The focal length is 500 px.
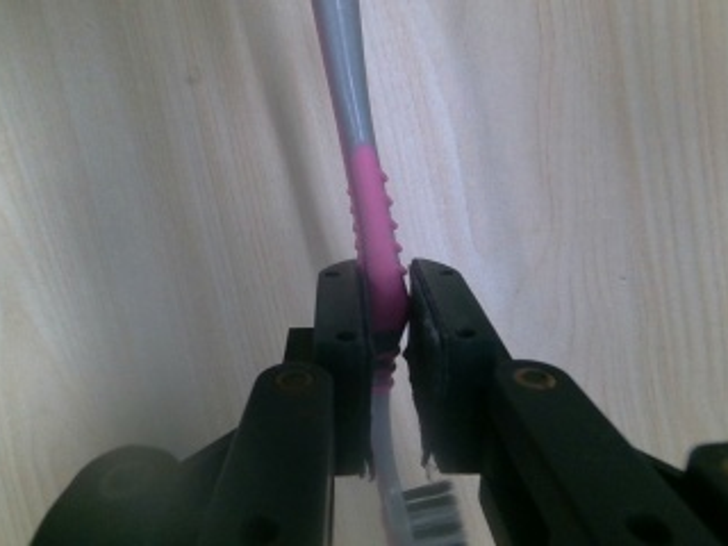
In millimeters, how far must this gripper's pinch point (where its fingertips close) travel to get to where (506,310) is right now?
79

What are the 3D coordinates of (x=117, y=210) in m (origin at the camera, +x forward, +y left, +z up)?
(0.163, 0.084, 0.021)

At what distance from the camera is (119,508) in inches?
2.02

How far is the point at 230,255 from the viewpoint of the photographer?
0.550 feet

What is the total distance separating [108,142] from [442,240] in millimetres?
117

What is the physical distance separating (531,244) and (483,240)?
0.055ft

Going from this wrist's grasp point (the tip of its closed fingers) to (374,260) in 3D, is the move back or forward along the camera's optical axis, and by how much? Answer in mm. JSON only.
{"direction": "back", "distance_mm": 17}

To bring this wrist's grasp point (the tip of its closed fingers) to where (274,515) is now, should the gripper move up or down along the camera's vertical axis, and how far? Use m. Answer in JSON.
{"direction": "down", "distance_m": 0.018}

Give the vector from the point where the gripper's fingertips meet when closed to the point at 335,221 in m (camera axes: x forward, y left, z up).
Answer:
(0.056, 0.014, 0.024)

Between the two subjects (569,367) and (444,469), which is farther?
(569,367)

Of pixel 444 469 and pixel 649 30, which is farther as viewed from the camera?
pixel 649 30

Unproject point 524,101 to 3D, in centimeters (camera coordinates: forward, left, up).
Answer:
(16.9, -5.4, 5.8)

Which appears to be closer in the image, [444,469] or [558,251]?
[444,469]

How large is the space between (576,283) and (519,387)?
11.9cm

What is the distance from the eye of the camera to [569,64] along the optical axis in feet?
0.55

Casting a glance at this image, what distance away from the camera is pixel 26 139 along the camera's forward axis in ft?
0.52

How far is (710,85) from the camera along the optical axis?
0.564ft

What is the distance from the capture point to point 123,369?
16.9 centimetres

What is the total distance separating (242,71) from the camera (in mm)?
161

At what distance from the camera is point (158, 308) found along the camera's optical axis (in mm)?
168

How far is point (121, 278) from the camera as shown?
0.544 feet

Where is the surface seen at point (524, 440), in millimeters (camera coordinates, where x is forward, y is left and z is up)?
(63, -20, -21)

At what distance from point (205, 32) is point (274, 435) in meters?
0.15

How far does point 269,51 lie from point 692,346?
181mm

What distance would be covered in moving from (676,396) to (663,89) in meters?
0.11
